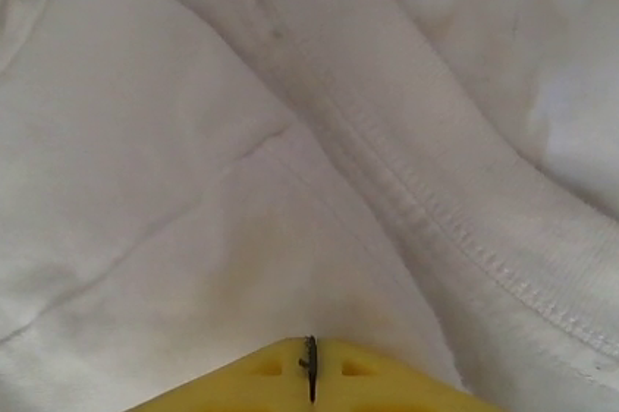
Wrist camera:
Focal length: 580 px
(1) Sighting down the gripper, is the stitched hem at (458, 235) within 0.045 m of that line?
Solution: Yes
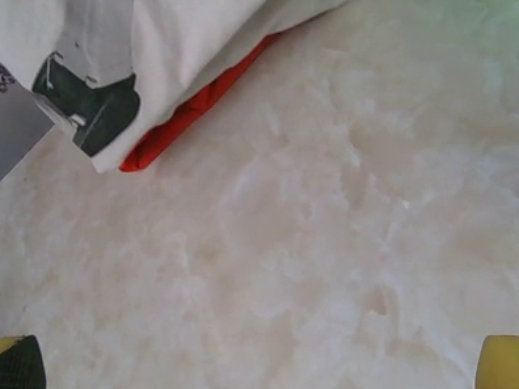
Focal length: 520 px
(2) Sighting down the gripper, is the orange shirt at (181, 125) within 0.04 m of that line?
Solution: No
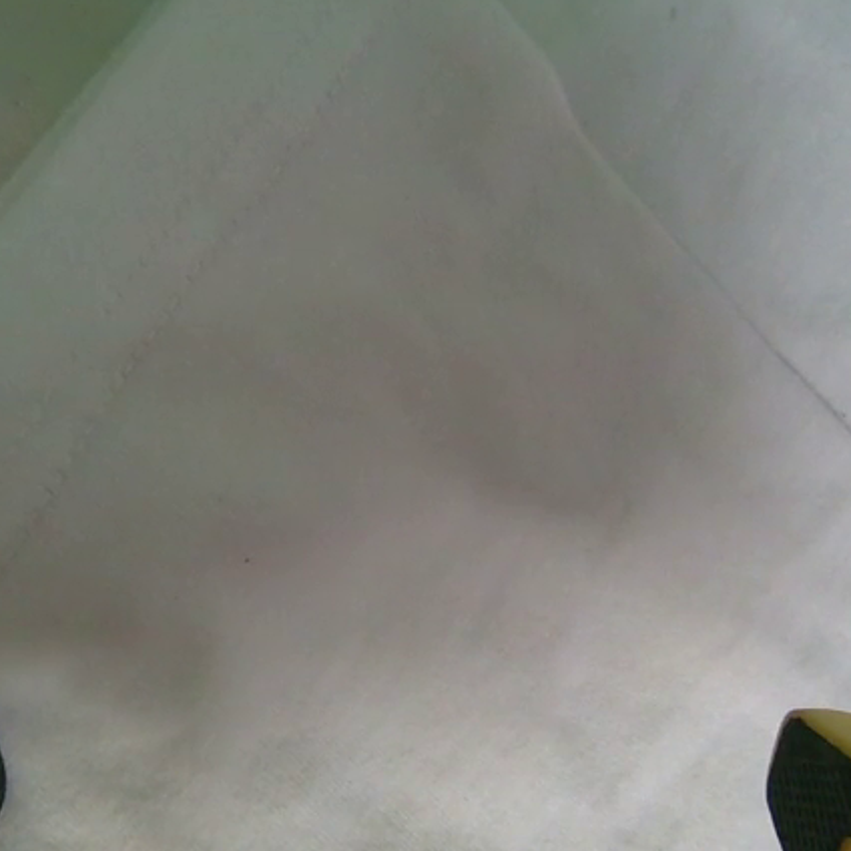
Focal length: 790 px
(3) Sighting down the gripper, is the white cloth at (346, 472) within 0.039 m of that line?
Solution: Yes
